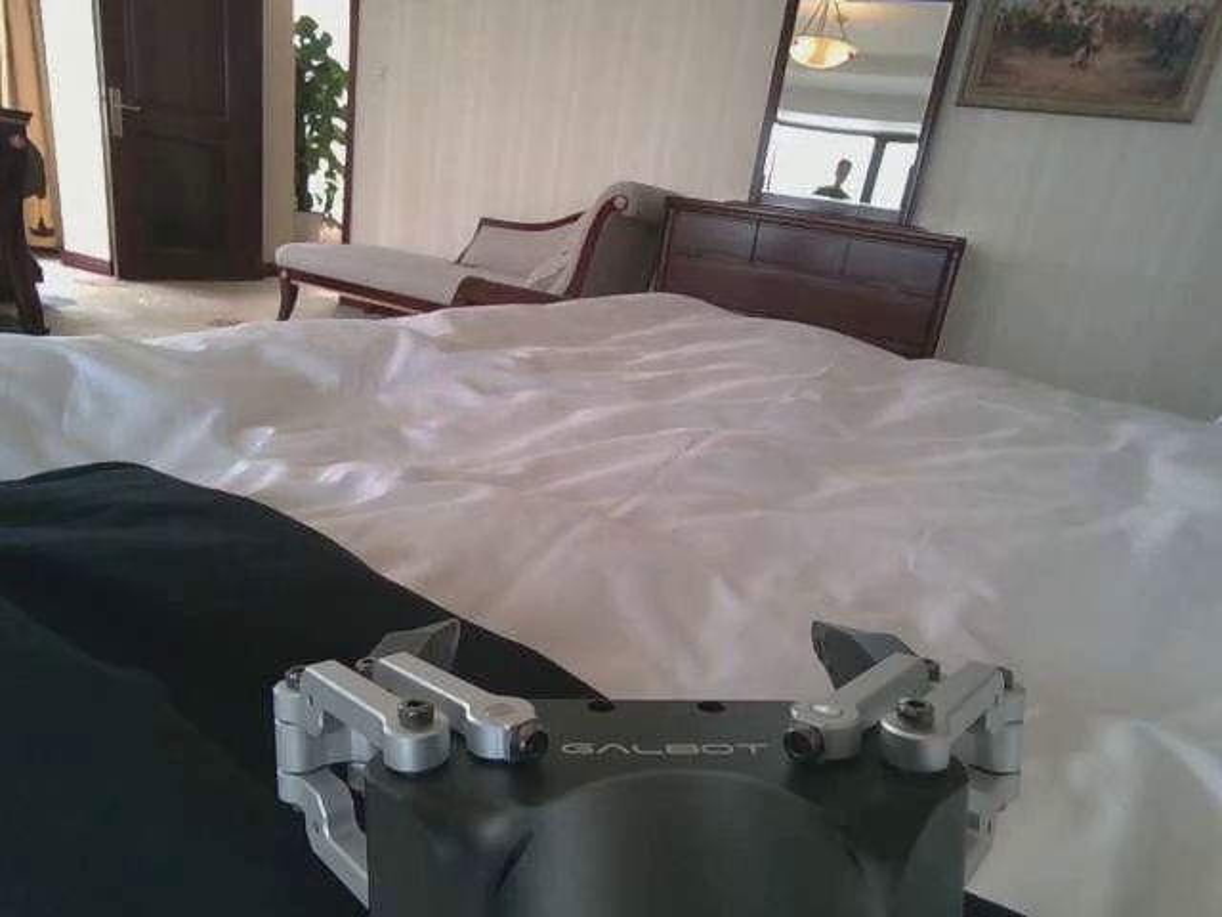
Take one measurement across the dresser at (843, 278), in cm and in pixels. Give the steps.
Physical size ≈ 110.9 cm
Endpoints: (664, 241), (947, 300)
Size in pixels = √((947 - 664)² + (300 - 241)²) = 289 px
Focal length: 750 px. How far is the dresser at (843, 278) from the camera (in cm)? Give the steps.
Depth = focal length × physical size / size in pixels = 750 × 110.9 / 289 = 287.8 cm
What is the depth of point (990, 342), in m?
3.11
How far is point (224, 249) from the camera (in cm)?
449.8
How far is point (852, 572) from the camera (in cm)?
44.8
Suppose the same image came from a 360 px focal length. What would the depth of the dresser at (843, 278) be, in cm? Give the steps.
Depth = focal length × physical size / size in pixels = 360 × 110.9 / 289 = 138.1 cm
